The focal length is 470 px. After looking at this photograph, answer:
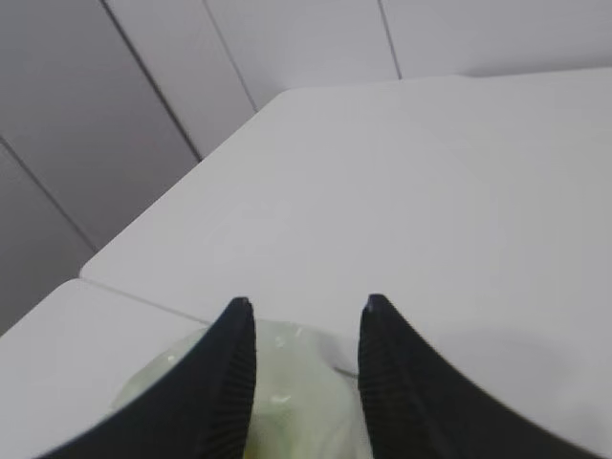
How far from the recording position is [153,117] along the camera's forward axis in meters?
1.283

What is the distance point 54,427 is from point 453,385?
1.785 feet

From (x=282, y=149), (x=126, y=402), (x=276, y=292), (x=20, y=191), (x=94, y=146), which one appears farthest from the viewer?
(x=94, y=146)

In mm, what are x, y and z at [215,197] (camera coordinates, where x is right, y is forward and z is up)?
(-151, 772, 23)

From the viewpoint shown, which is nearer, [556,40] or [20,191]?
[556,40]

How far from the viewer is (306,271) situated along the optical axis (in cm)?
54.2

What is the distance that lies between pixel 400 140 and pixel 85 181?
82.6 centimetres

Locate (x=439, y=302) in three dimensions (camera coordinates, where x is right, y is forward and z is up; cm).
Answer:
(12.2, 43.7, -8.4)

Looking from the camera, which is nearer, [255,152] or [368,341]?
[368,341]

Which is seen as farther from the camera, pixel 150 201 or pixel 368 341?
pixel 150 201

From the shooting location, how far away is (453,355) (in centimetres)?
39.0

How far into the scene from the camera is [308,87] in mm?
1006

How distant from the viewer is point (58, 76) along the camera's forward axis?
1078 millimetres

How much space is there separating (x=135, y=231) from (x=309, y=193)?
0.311 m

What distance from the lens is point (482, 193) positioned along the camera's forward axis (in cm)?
53.8

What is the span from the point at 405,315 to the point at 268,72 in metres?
0.733

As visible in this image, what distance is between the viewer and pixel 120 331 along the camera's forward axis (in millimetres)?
580

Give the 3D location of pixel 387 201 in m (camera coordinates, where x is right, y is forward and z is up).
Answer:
(0.101, 0.591, 0.013)

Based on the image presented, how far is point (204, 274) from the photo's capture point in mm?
611

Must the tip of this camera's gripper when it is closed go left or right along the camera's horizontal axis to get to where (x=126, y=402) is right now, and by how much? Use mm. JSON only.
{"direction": "left", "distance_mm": 153}

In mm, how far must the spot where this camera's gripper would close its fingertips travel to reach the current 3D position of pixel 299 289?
405

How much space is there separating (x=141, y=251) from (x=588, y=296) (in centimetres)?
58.7

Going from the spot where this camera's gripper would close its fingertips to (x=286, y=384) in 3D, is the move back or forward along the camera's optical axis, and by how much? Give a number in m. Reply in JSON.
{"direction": "forward", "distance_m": 0.285}

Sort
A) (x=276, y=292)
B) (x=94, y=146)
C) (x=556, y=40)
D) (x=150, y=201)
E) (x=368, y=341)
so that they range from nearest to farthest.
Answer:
(x=368, y=341), (x=276, y=292), (x=556, y=40), (x=94, y=146), (x=150, y=201)

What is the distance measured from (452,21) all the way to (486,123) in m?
0.200

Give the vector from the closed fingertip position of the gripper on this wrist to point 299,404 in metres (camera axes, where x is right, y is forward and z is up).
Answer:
(-0.005, 0.273, -0.136)

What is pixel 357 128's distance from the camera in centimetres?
78.1
